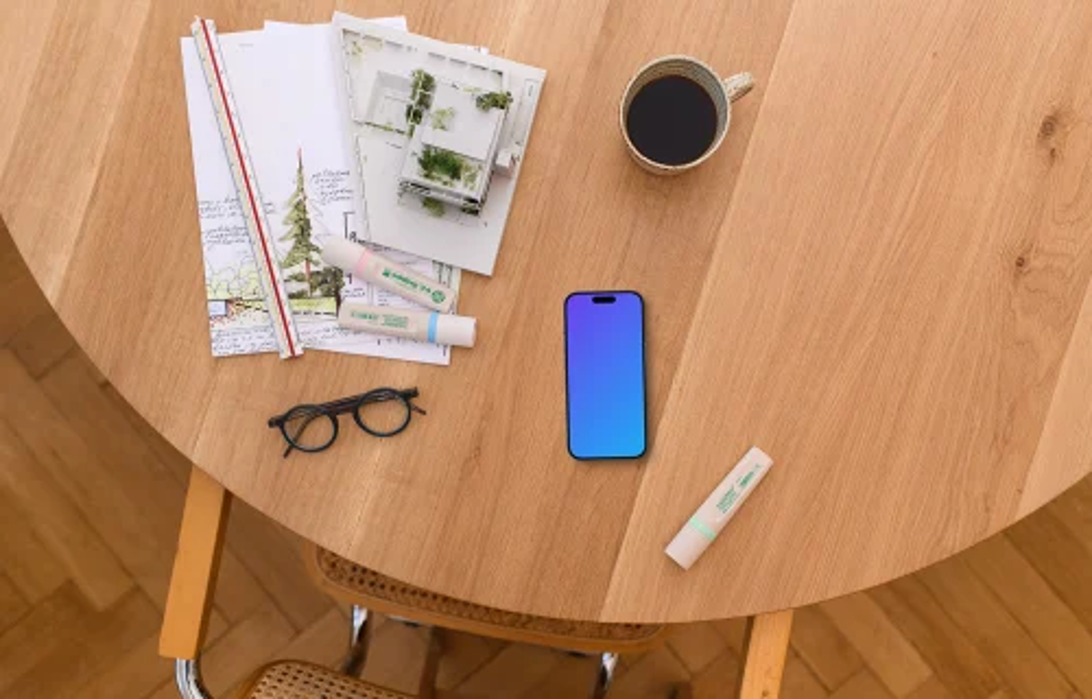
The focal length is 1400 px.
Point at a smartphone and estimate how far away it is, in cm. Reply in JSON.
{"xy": [606, 374], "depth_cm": 122.3}
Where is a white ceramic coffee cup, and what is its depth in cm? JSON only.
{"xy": [699, 77], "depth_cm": 118.5}
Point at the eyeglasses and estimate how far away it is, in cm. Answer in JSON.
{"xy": [361, 409], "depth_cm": 122.7}
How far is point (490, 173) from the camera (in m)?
1.199
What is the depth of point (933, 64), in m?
1.234
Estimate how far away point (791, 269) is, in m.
1.230
